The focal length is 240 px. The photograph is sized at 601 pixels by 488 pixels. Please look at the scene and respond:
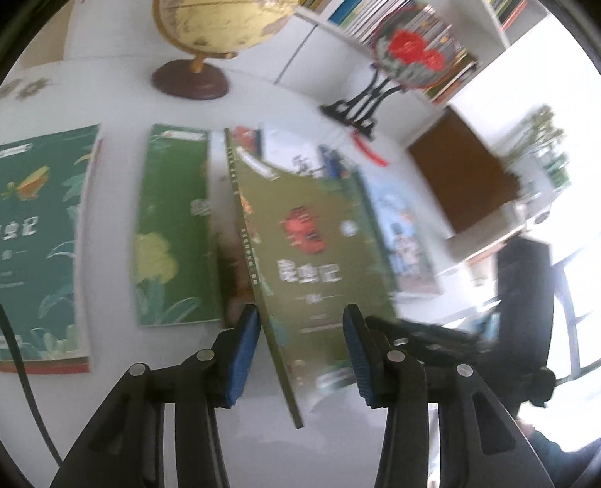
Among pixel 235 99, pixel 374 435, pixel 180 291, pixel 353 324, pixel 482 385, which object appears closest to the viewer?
pixel 482 385

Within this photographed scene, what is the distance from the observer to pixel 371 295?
20.8 centimetres

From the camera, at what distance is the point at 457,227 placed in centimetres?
56.6

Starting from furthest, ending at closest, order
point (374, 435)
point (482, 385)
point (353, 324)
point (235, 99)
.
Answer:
point (235, 99)
point (374, 435)
point (353, 324)
point (482, 385)

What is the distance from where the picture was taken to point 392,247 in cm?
30.5

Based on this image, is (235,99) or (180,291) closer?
(180,291)

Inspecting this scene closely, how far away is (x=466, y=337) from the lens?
0.171m

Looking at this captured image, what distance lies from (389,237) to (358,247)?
100 millimetres

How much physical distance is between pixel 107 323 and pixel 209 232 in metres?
0.115

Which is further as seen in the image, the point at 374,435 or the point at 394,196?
the point at 394,196

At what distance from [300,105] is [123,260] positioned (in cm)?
44.2

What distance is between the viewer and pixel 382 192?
1.241ft

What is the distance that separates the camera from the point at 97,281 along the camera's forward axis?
127mm

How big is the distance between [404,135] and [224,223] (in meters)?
0.718

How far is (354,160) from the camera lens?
428 mm

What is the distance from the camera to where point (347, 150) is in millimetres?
435

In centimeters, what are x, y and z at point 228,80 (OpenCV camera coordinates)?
(-12.5, -28.6, 32.9)

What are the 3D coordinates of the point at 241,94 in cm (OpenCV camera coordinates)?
(-10.3, -26.2, 34.7)

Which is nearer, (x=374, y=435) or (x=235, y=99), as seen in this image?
(x=374, y=435)

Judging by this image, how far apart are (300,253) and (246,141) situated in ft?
0.534

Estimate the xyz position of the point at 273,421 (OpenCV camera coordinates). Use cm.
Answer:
(-2.1, 13.9, 14.8)

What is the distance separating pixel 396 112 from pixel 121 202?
0.706 metres

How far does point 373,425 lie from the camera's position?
0.608ft
